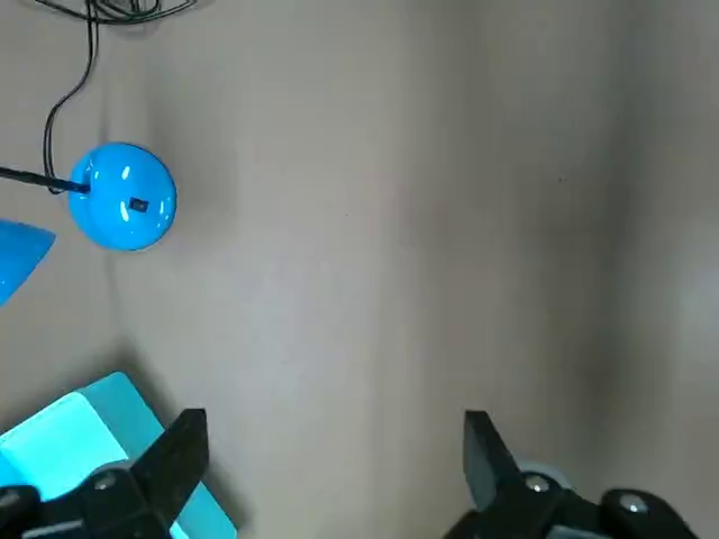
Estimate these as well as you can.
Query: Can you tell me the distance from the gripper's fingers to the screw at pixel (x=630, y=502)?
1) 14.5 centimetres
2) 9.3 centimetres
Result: 2
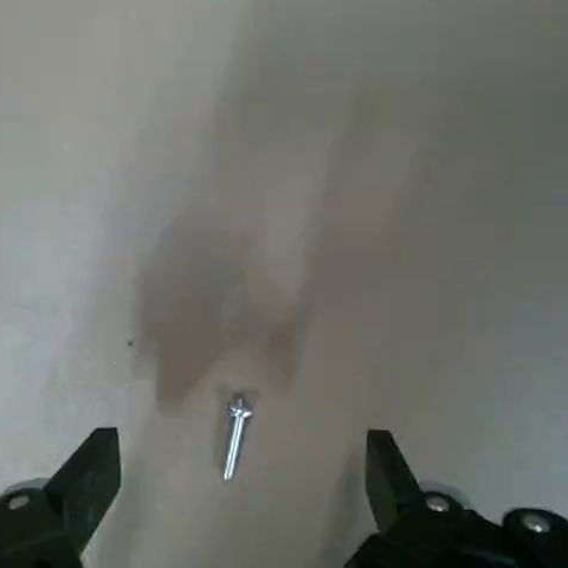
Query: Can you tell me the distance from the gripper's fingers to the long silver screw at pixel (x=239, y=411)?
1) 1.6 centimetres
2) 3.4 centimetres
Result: 1
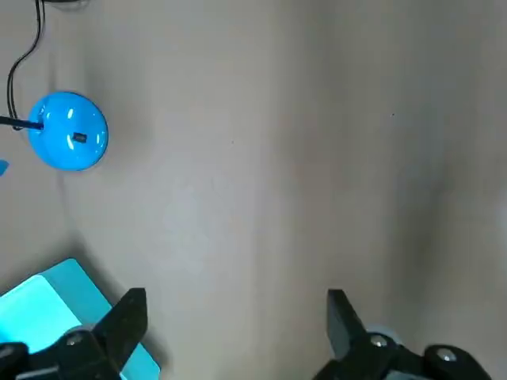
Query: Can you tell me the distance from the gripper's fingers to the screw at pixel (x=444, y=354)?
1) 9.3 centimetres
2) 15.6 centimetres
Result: 1
